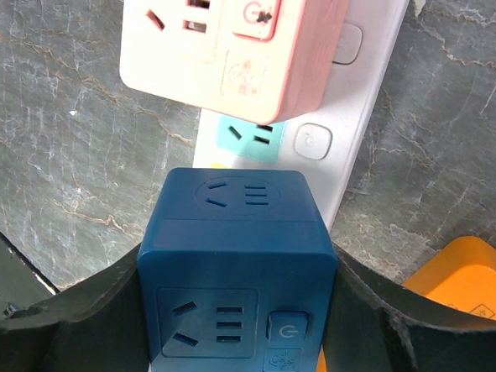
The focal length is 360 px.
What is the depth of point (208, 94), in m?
0.113
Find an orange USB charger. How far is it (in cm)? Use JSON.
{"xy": [232, 56], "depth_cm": 10.6}
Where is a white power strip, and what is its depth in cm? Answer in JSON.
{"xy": [321, 138], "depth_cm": 16.3}
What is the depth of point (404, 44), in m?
0.164
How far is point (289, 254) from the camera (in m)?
0.104
